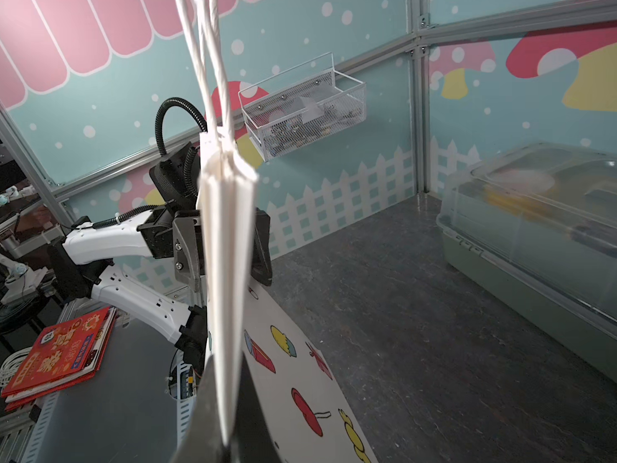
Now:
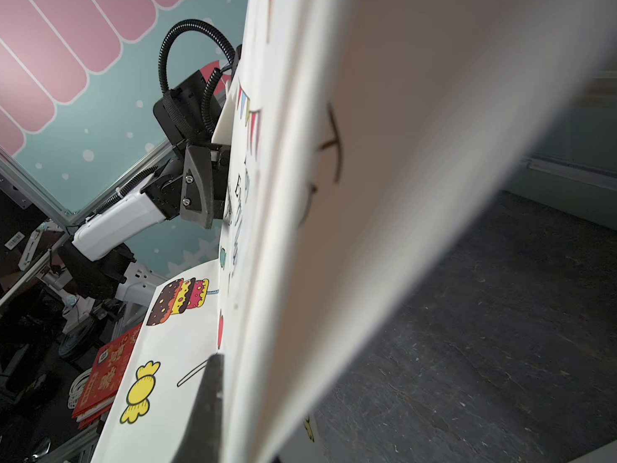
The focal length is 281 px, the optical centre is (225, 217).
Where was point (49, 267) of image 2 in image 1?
[12, 232]
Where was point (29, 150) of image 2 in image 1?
[27, 109]
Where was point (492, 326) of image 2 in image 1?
[430, 381]
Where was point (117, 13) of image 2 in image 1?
[156, 6]
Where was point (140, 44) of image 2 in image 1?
[172, 41]
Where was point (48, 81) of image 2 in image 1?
[68, 46]
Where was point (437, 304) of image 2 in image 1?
[388, 353]
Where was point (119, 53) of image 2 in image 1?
[148, 44]
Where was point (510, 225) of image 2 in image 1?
[454, 299]
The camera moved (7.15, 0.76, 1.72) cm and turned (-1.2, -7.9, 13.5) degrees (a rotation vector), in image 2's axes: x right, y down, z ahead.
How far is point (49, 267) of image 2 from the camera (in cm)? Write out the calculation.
In image 1: (12, 232)
Lens distortion: small
With the camera's turn undone = (12, 232) rotated by (1.2, 7.9, -13.5) degrees = (75, 266)
Disparity in x = 75 - 49 = 26 px
Pixels from centre = 75 - 225 = -150 px
Depth = (focal length * move right - pixels from centre * move ahead) / disparity = (281 * 7.15 - (-150) * 1.72) / 26 = (2009.15 - (-258)) / 26 = 2267.15 / 26 = 87.2 cm
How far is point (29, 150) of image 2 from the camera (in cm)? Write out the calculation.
In image 1: (27, 109)
Lens distortion: small, but non-square pixels can throw off triangulation
Estimated depth ~ 69.1 cm
